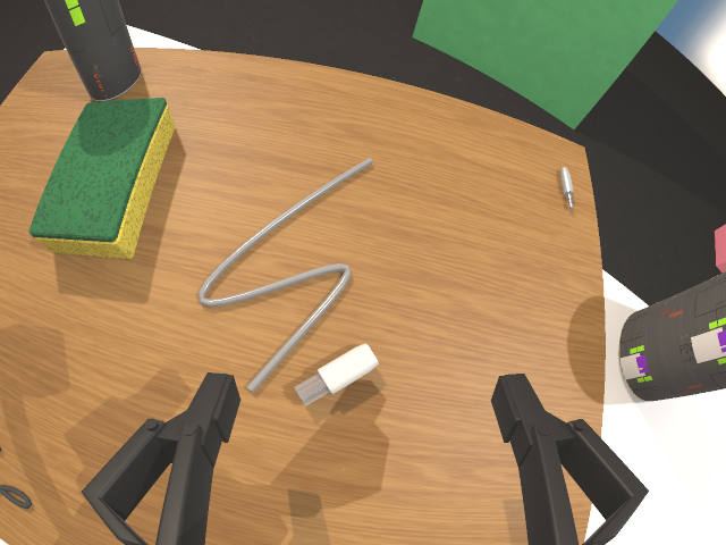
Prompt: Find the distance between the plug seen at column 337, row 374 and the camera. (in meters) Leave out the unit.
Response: 0.188

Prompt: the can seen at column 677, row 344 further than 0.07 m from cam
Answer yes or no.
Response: Yes.

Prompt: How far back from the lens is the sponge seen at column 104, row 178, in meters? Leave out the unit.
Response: 0.187

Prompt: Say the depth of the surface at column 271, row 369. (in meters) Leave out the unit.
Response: 0.193

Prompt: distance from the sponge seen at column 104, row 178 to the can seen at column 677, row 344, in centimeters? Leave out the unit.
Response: 37.1

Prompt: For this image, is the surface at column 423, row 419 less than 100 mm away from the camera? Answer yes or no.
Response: No.

